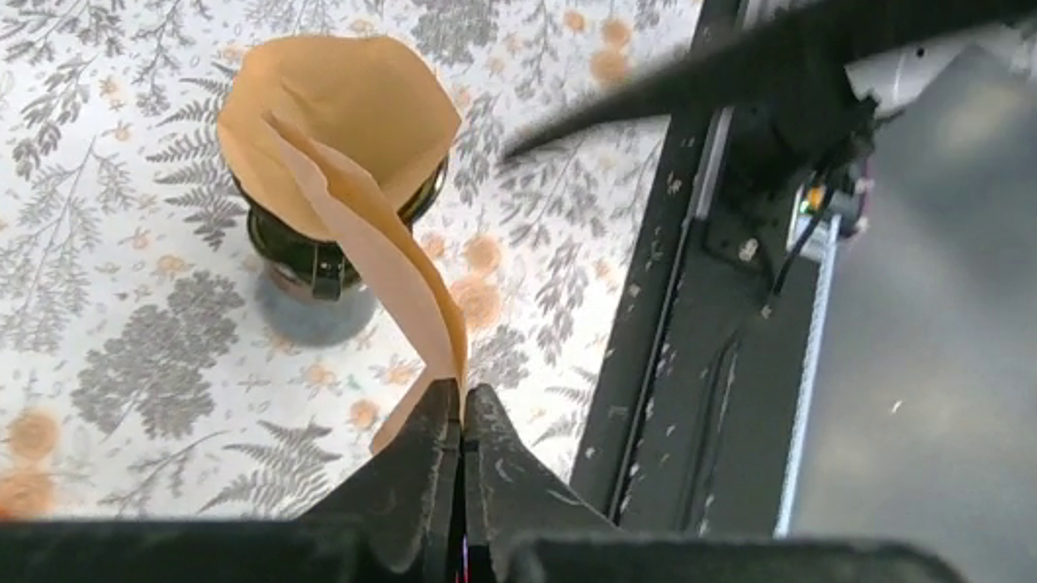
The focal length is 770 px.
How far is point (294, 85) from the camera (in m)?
0.378
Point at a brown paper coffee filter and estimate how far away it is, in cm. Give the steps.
Pixel: (364, 98)
Edges: (245, 59), (417, 188)
Span in the image = sqrt((417 - 245)^2 + (188 - 59)^2) = 215 px
Actual span: about 10.0 cm
Distance from the camera = focal length * actual span / span in the image = 770 * 10.0 / 215 = 35.8 cm
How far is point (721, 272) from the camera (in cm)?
63.0
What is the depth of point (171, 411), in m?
0.509
